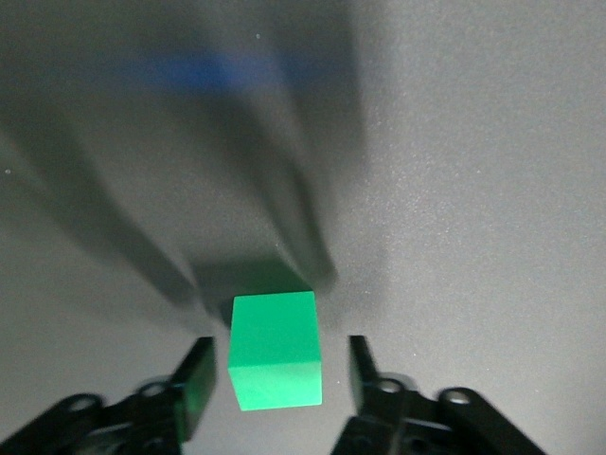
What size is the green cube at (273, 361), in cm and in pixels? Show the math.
Physical span ≈ 4.7 cm
Opposite edges: (269, 294), (277, 407)
Span in the image = √((277 - 269)² + (407 - 294)²) = 113 px
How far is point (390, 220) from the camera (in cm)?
13.6
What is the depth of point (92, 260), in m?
0.139
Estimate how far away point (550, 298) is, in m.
0.173
